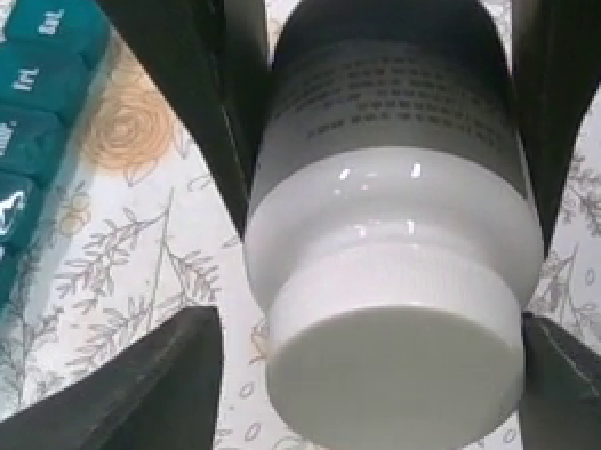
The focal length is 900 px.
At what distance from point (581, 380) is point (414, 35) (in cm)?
7.5

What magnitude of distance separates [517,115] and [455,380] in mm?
56

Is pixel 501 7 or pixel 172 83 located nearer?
pixel 172 83

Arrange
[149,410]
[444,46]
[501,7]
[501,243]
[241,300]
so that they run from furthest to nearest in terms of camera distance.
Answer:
[501,7]
[241,300]
[444,46]
[501,243]
[149,410]

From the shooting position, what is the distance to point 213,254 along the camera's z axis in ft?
1.180

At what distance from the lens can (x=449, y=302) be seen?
12.2 centimetres

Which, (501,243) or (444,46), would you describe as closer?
(501,243)

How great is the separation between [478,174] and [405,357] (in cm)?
3.0

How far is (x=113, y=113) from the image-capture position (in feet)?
1.281

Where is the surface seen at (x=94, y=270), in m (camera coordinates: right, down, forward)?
(-0.080, 0.018, 0.362)

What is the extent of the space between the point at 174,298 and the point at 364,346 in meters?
0.234

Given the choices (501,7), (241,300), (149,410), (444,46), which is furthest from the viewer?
(501,7)

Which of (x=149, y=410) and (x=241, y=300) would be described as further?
(x=241, y=300)

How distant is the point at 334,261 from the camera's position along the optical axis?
12.9cm

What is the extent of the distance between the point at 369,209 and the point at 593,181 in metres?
0.250

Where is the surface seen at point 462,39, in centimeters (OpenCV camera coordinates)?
(3.0, -3.4, 16.2)

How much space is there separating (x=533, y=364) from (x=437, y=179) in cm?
3.1

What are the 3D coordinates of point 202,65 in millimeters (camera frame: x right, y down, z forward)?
(-16, -26, 147)

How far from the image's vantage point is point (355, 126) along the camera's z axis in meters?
0.140

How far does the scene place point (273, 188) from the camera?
14.3cm

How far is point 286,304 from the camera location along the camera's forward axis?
131 mm

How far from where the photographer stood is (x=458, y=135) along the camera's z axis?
139 mm

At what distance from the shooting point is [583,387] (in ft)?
0.342
